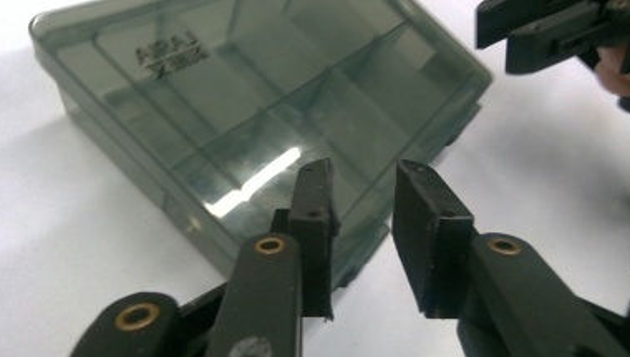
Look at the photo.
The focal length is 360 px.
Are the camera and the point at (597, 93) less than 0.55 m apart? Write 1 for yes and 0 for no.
1
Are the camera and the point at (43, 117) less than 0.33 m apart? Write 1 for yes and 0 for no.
1
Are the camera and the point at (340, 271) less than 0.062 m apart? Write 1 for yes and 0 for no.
0
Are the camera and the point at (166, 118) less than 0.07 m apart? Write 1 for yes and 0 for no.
0
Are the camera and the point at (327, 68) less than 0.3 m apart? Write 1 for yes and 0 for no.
1
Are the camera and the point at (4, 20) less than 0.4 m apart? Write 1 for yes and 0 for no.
1
